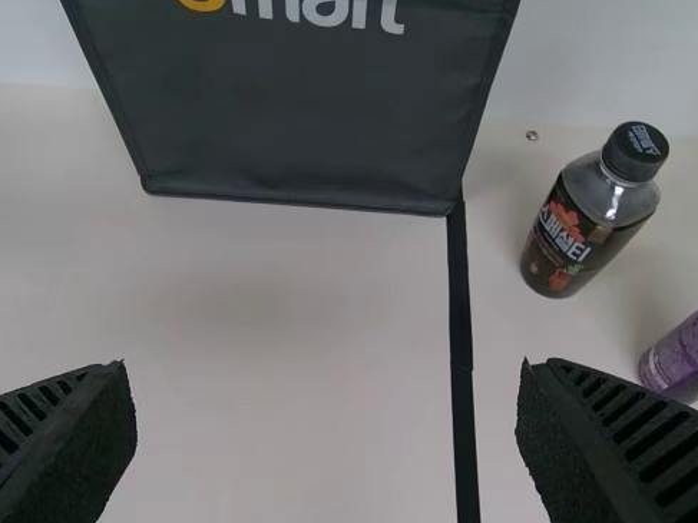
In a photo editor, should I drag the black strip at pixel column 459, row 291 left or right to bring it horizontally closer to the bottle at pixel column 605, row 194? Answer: right
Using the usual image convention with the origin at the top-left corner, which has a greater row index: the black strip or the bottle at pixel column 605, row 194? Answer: the black strip
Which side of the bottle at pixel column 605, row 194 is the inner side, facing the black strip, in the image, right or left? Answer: left
